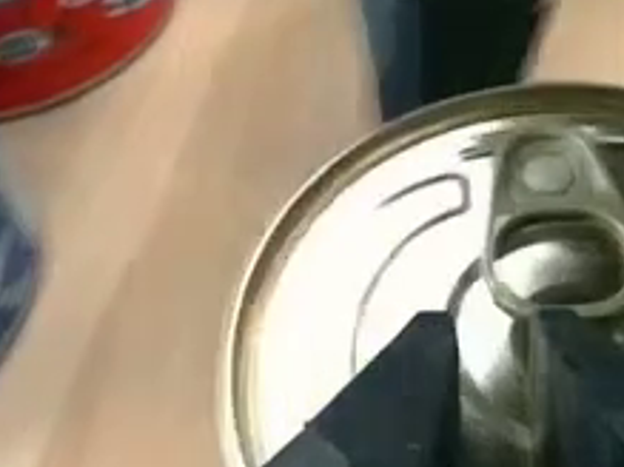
### I want to know how far the surface at <591, 442> is from the surface at <619, 232>.
[a] 2.9 cm
[b] 4.1 cm
b

### Relative to the surface at <576, 195>, how far back does the surface at <312, 138> sit?
[a] 7.6 cm
[b] 3.7 cm
[c] 1.8 cm
a

### depth of the surface at <4, 326>
[a] 34.9 cm
[b] 16.7 cm
b

### How far away does the surface at <619, 232> sit from the point where this was shot?
[a] 17.8 cm
[b] 28.1 cm
[c] 11.2 cm
[d] 7.1 cm
c

### How far away does the surface at <138, 254> sit from the point where this was shot?
[a] 18.0 cm
[b] 6.3 cm
[c] 10.6 cm
a

### What is the depth value of the surface at <380, 41>?
[a] 23.1 cm
[b] 13.6 cm
b

### The surface at <591, 442> — depth?
[a] 11.1 cm
[b] 7.9 cm
[c] 5.6 cm
[d] 15.6 cm
b

### Distance, the surface at <4, 326> to the surface at <138, 254>?
[a] 2.7 cm
[b] 4.7 cm
[c] 1.6 cm
[d] 8.0 cm
a

